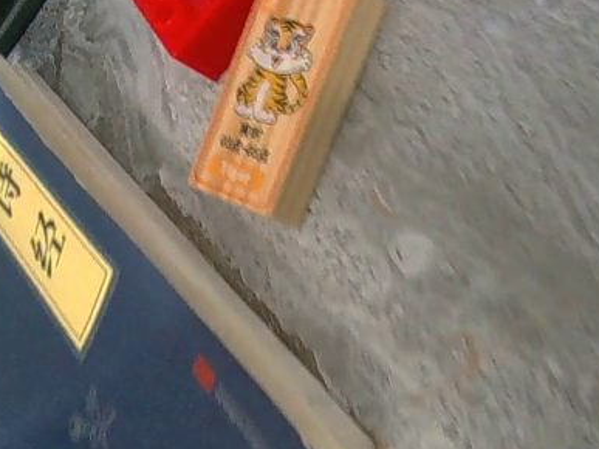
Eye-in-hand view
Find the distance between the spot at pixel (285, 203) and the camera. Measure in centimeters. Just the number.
14.9
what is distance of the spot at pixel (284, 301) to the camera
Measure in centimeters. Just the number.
15.4
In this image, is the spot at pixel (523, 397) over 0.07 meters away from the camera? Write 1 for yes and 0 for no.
1
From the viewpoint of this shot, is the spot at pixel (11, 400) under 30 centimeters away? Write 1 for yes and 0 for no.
1
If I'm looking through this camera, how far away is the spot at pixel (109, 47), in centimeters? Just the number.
20.8
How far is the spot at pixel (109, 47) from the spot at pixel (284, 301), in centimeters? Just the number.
11.4
